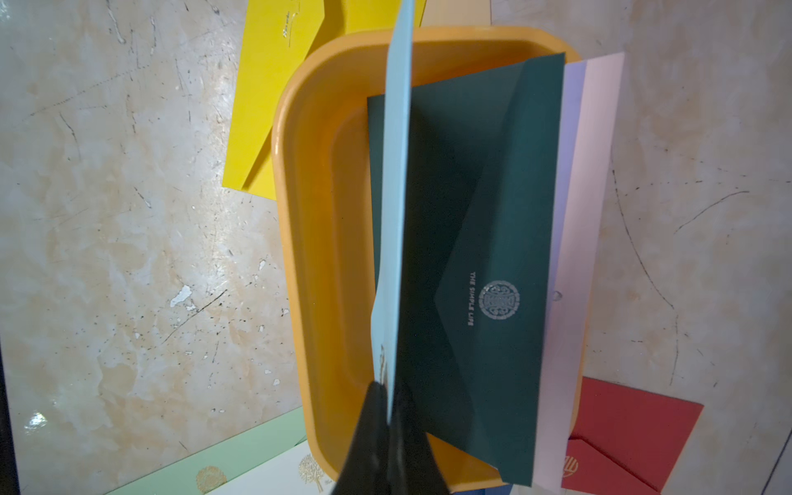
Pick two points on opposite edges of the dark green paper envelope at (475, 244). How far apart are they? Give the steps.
Real span ≈ 21.3 cm
Edge pixels: (460, 448), (488, 70)
Span in the image = √((488 - 460)² + (448 - 70)²) = 379 px
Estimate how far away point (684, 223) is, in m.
0.223
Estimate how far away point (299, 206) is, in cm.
14.8
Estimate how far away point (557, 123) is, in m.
0.129
